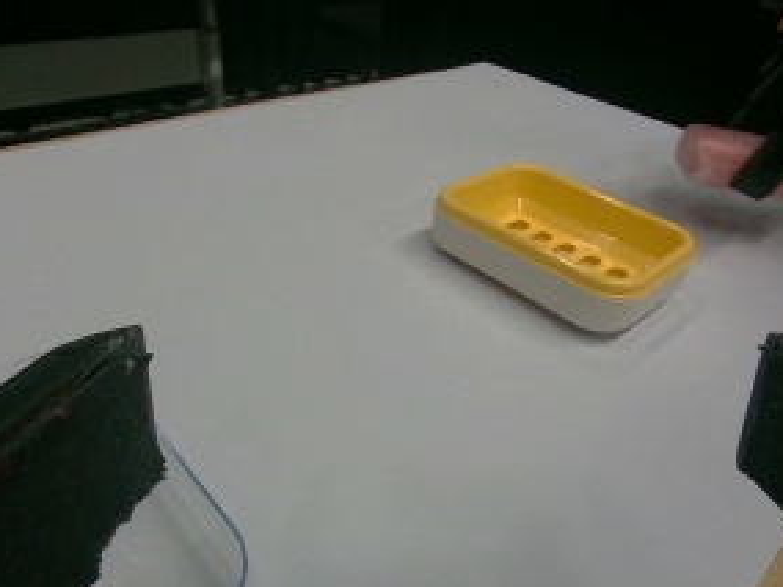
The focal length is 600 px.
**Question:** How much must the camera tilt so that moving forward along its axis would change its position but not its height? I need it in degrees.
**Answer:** 34

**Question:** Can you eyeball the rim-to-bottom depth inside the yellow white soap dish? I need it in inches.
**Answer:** 1.0

